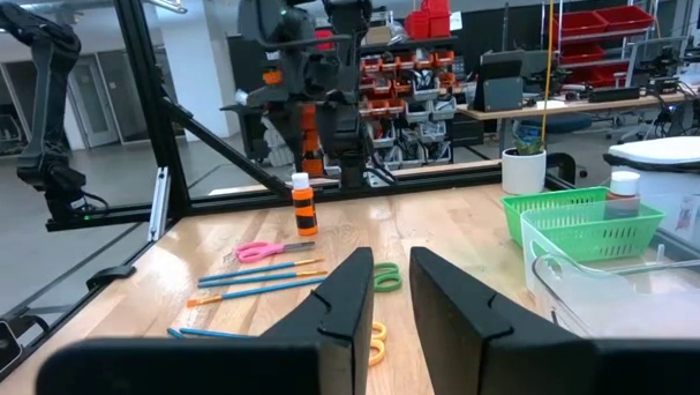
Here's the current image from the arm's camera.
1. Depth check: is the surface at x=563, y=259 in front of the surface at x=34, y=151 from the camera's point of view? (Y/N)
Y
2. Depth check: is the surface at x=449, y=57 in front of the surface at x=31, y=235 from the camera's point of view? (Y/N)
Y
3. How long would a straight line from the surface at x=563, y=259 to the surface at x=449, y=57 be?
about 6.9 ft
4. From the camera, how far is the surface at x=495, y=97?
about 7.2 ft
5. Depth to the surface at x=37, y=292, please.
about 7.4 ft
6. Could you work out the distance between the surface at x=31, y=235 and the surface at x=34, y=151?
about 11.2 ft
